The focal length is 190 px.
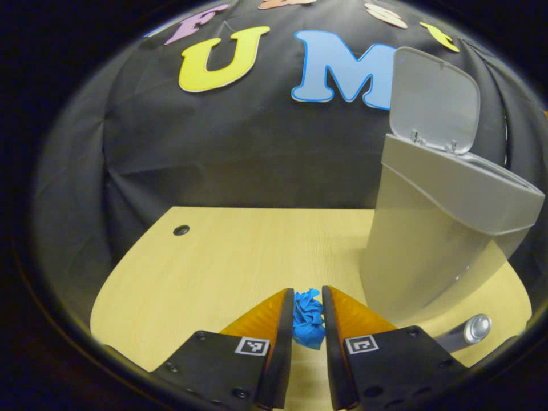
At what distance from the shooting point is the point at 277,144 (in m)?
0.499

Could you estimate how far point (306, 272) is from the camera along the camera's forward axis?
1.183ft

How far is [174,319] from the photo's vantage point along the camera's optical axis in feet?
0.834

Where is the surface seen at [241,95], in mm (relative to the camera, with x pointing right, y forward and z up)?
(-110, 434, 360)

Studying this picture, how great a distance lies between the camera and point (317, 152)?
493 mm

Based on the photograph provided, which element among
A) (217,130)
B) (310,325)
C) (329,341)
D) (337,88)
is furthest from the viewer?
(217,130)

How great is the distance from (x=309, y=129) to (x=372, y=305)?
0.497 meters

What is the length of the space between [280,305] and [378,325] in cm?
6.4

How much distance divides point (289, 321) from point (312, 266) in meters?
0.312

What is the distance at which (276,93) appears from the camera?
42.2 centimetres

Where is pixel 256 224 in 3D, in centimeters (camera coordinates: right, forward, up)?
(-5.3, 54.3, -6.2)

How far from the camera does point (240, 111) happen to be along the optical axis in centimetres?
46.0

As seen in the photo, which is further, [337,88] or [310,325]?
[337,88]

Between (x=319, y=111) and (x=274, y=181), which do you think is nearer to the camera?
(x=319, y=111)

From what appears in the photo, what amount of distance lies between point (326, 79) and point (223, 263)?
59.7 centimetres

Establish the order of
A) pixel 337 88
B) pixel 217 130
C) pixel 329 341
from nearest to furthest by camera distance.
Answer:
pixel 329 341 → pixel 337 88 → pixel 217 130

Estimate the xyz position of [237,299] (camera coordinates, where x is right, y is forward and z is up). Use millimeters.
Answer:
(-79, 305, -202)

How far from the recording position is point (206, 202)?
2.078 feet

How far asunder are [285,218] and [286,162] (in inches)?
7.64

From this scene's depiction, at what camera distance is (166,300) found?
29.4 centimetres

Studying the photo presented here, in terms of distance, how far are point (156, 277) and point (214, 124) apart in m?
0.503

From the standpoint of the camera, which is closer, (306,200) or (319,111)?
(319,111)

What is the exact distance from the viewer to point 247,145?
1.676 feet
